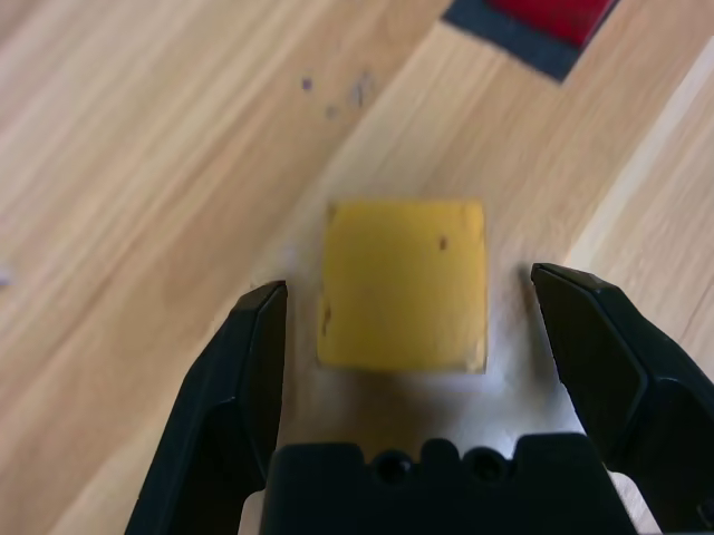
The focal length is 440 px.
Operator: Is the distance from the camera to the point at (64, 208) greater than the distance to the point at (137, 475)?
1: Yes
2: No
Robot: 1
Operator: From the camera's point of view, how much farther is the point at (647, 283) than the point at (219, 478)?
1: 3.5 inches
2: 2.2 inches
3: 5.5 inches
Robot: 2
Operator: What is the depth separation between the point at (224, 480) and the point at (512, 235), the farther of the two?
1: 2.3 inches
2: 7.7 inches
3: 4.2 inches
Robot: 1
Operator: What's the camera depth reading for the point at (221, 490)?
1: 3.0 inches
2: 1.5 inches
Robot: 1
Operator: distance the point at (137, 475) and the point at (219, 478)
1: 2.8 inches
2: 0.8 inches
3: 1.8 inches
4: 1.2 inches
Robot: 1
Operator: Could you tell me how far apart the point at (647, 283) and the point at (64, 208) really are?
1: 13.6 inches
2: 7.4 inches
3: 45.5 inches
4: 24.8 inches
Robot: 2
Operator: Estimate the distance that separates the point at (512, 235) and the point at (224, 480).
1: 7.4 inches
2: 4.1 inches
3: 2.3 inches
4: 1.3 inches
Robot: 2
